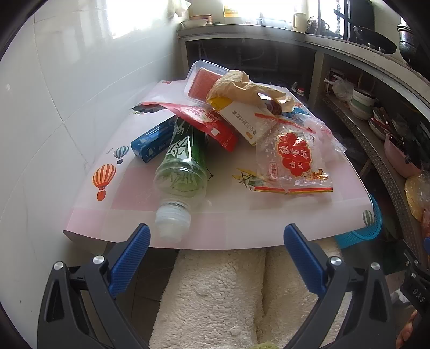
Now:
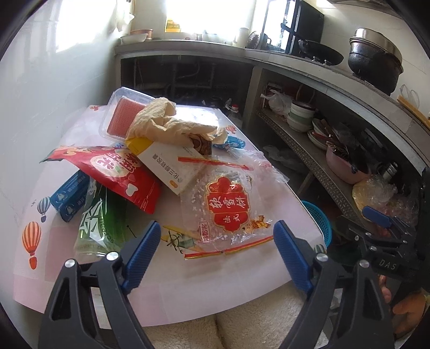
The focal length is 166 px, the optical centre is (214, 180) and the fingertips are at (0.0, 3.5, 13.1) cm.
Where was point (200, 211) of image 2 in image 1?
[271, 153]
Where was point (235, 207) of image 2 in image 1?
[299, 157]
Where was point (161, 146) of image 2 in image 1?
[240, 104]
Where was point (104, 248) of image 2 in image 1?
[190, 165]
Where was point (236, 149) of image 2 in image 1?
[302, 114]
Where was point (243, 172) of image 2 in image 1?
[307, 132]
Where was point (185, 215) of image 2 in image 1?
[258, 158]
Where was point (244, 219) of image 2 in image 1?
[307, 169]
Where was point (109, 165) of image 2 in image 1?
[196, 113]
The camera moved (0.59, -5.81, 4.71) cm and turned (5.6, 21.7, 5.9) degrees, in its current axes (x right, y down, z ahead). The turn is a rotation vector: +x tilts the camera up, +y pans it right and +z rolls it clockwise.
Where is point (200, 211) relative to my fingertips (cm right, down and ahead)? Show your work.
In image 1: (271, 153)
Lens distortion: small
With the camera's turn undone = (271, 153) rotated by (-5.6, -21.7, -5.9) degrees = (204, 168)
Disparity in y = 168 − 211 = -43 px
Pixels from centre = 168 − 180 = -12 px
Depth = (focal length × move down − pixels from centre × move ahead) ÷ disparity = (166 × (-5.81) − (-12) × 4.71) ÷ (-43) = (-964.46 − (-56.52)) ÷ (-43) = -907.94 ÷ (-43) = 21.1 cm
Right of the camera = (x − centre x) × depth ÷ focal length = (200 − 214) × 21.1 ÷ 166 = -1.8 cm
Down from the camera = (y − centre y) × depth ÷ focal length = (211 − 180) × 21.1 ÷ 166 = 3.9 cm
Offset = (right, down, depth) − fingertips = (-1.8, 3.9, 21.1) − (0.0, 3.5, 13.1) = (-1.8, 0.4, 8.0) cm
Between the fingers? no
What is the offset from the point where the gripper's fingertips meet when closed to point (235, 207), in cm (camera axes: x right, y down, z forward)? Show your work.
In image 1: (299, 157)
Lens distortion: too large to triangulate
Estimated depth ≈ 22.7 cm
Right of the camera = (x − centre x) × depth ÷ focal length = (235 − 214) × 22.7 ÷ 166 = 2.9 cm
Down from the camera = (y − centre y) × depth ÷ focal length = (207 − 180) × 22.7 ÷ 166 = 3.7 cm
Offset = (right, down, depth) − fingertips = (2.9, 3.7, 22.7) − (0.0, 3.5, 13.1) = (2.9, 0.2, 9.6) cm
Between the fingers? no
